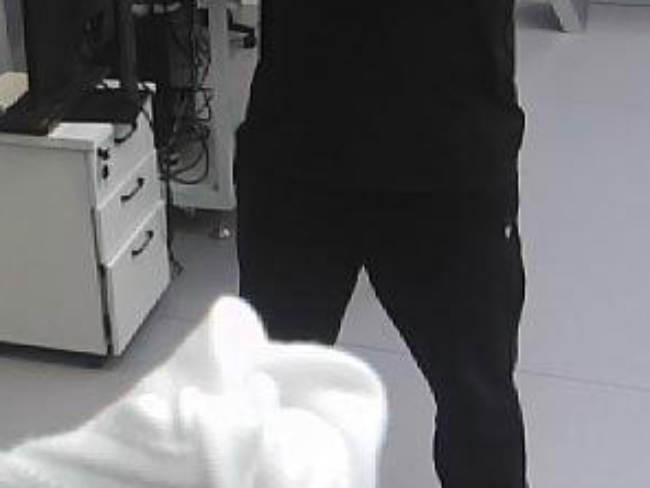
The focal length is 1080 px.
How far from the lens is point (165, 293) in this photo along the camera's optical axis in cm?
292.2

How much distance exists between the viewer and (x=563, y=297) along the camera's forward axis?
2.744 meters

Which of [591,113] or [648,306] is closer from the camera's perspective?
[648,306]

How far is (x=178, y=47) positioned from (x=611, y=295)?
1540mm

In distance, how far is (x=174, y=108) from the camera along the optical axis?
135.10 inches

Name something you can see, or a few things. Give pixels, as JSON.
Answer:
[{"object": "T-shirt", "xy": [240, 409]}]

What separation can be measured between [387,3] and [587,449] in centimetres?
118.9

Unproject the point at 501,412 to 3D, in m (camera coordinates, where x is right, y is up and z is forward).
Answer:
(0.254, -0.243, 1.582)

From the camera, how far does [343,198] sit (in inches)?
56.28

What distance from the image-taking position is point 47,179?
2.444 m

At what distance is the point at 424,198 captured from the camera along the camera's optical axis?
1404 millimetres

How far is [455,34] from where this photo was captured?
1.332 m

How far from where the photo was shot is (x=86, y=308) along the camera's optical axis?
8.372ft

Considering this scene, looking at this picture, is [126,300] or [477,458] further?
[126,300]

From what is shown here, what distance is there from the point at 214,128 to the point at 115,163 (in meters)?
0.855

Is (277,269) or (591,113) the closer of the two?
(277,269)

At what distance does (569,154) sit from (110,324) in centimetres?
169.5

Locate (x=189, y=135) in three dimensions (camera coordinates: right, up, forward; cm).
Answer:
(-43.6, 35.1, 349.1)
